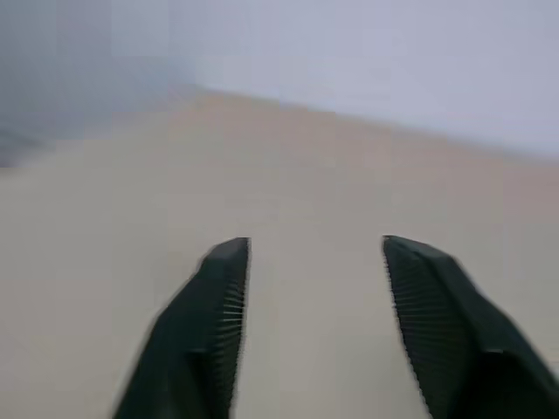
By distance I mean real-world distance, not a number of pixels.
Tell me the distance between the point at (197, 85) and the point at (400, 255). 89.7 centimeters
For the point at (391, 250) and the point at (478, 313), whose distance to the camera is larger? The point at (391, 250)
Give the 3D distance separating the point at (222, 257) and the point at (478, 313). 5.4 centimeters
